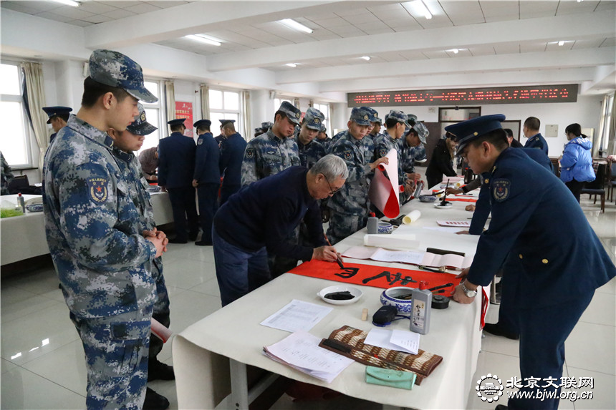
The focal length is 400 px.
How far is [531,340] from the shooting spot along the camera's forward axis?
166cm

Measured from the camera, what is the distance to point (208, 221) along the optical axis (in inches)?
212

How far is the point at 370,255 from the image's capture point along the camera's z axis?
235 cm

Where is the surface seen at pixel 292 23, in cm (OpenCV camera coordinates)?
(-27, -317, 698)

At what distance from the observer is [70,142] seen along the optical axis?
128cm

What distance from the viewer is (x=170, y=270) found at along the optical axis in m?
4.31

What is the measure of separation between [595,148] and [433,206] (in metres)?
12.0

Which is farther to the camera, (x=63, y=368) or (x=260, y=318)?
(x=63, y=368)

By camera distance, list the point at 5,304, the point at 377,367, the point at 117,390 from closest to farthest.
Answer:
the point at 377,367
the point at 117,390
the point at 5,304

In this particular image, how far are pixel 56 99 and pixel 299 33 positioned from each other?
15.7 ft

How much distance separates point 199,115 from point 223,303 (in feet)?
30.1

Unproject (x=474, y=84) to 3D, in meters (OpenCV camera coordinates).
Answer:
(5.01, -3.62, 11.98)

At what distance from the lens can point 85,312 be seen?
137cm

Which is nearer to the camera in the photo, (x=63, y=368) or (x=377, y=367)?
(x=377, y=367)

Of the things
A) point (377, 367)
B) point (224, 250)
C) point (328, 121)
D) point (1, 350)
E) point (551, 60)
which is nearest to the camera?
point (377, 367)

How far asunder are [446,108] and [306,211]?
13.9 metres

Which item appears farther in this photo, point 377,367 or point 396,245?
point 396,245

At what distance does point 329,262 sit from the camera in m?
2.24

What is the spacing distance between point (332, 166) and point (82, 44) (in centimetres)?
700

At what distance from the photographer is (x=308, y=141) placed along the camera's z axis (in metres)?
4.00

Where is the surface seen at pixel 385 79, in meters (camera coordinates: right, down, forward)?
(2.60, -4.23, 13.44)

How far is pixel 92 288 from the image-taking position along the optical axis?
1.36m

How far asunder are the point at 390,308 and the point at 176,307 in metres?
2.35
